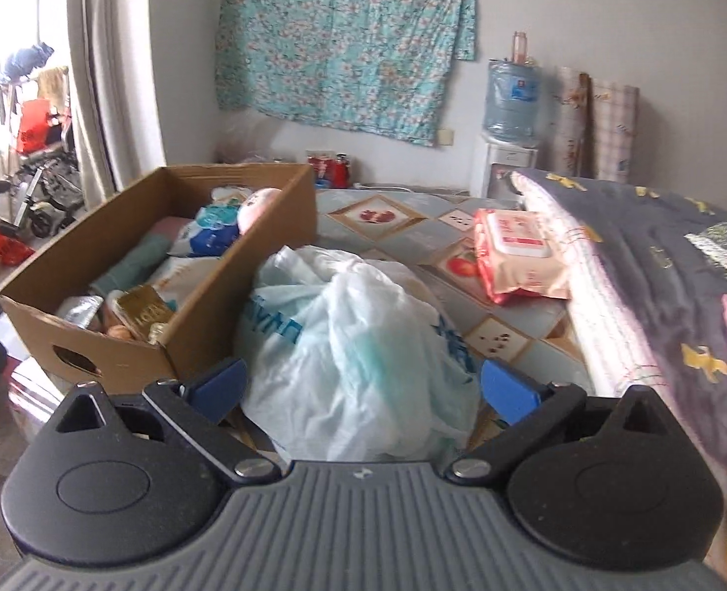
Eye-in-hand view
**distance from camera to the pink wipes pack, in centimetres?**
Approx. 45.0 centimeters

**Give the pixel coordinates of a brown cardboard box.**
(200, 338)

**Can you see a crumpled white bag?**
Yes

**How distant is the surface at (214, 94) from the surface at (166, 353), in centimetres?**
Approx. 205.1 centimeters

